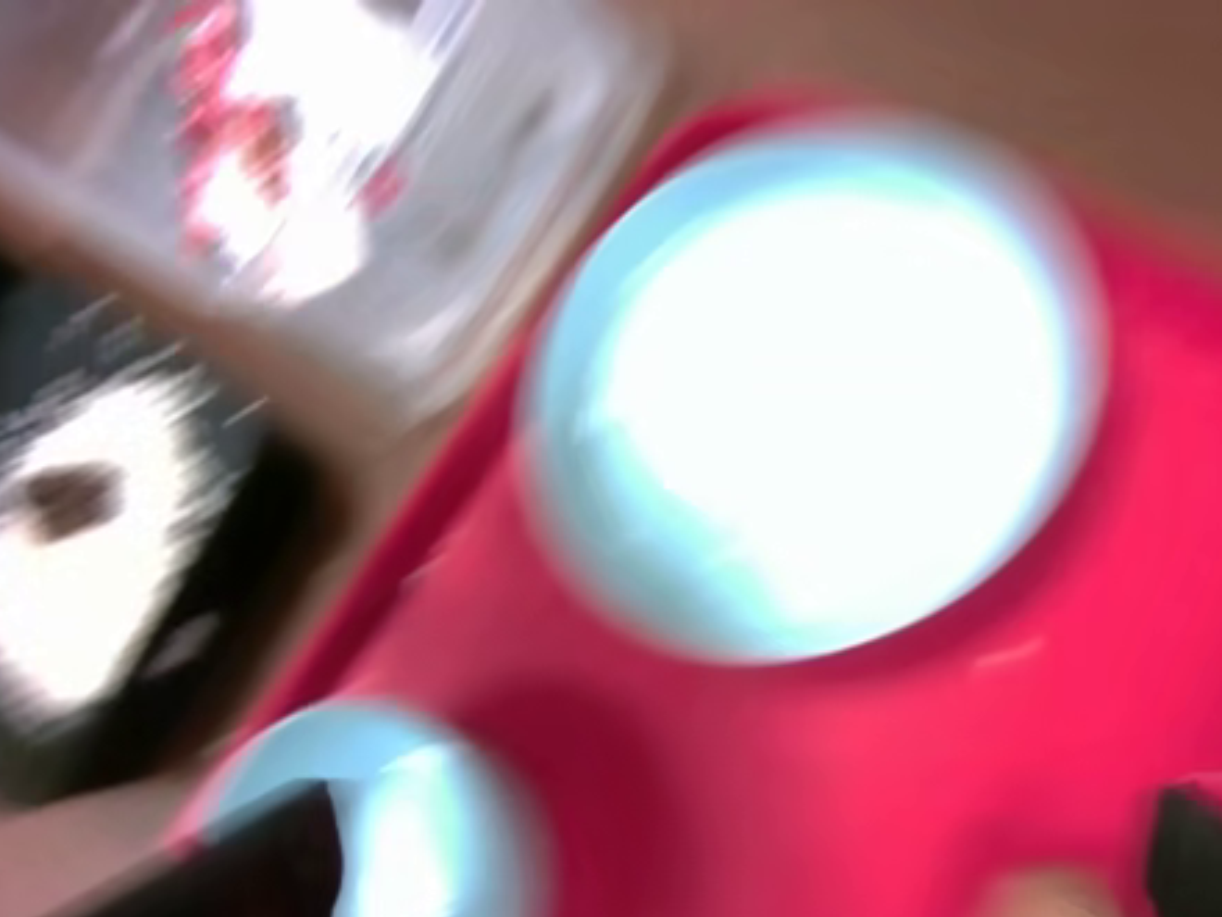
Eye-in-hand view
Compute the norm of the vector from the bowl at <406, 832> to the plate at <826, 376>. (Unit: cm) Somewhere around 21.8 cm.
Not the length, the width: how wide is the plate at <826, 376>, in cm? I'd put it at 20.1 cm.
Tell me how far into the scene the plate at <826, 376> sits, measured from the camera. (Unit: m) It's roughly 0.315 m from the lens.
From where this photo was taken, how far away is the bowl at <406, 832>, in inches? Estimated at 12.5 in.
